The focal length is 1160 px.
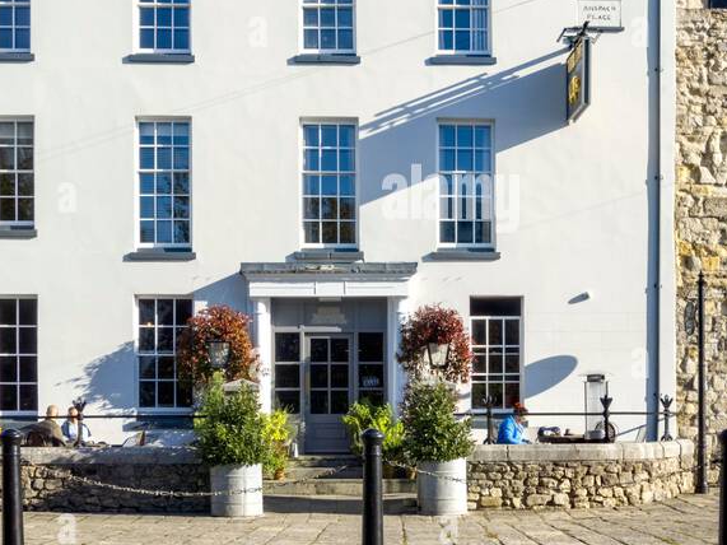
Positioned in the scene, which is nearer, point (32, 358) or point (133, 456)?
point (133, 456)

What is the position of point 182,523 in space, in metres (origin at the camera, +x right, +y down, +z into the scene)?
(-2.03, 2.85, 13.39)

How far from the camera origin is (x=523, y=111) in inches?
709

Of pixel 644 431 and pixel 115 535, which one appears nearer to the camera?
pixel 115 535

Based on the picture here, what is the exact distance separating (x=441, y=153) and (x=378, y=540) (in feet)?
30.0

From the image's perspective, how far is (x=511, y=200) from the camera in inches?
709

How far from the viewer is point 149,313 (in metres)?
18.2

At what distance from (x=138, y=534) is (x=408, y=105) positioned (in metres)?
8.32

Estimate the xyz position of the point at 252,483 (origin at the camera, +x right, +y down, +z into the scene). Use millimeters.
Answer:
(-1297, 2493, 13919)

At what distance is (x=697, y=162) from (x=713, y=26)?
87.8 inches

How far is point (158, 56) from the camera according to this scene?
18188 millimetres

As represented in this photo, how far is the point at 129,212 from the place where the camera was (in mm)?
18204

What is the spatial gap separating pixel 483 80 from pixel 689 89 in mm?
3365

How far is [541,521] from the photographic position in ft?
43.7

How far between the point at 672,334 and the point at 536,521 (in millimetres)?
5694

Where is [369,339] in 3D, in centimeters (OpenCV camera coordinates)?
(11, 104, 1821)

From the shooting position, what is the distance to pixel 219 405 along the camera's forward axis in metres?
13.9

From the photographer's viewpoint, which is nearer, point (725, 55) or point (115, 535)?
point (115, 535)

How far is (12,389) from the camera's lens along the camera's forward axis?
18.3m

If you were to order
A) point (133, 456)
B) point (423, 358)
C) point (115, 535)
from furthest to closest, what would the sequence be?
point (423, 358), point (133, 456), point (115, 535)

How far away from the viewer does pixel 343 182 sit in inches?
719

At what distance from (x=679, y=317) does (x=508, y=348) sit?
2.78 m

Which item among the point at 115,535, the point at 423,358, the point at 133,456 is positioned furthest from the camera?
the point at 423,358
